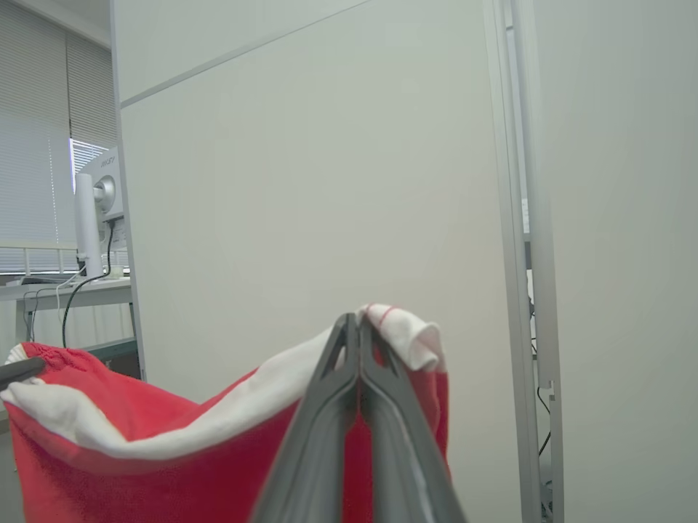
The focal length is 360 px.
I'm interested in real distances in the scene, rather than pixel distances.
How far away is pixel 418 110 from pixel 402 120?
3.2cm

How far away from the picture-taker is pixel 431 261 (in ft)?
2.090

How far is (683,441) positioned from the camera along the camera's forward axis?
487mm

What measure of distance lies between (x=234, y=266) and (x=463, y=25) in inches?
24.94

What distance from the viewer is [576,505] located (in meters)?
0.562

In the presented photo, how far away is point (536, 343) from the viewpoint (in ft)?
1.914

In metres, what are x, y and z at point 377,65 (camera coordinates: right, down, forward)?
(0.051, -0.351, 0.634)

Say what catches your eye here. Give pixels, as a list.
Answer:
- monitor (97, 210)

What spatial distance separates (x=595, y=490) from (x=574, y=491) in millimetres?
32

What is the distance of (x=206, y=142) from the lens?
0.798 m

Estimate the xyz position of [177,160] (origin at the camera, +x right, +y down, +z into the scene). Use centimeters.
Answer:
(-40.2, -23.5, 83.4)

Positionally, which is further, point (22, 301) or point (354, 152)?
point (22, 301)

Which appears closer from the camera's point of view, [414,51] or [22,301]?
[414,51]

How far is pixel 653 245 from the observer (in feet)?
1.630

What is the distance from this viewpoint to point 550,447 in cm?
57.5

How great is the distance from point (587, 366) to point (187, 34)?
1028mm

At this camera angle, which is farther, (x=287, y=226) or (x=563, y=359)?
(x=287, y=226)

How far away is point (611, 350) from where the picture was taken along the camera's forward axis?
0.529m
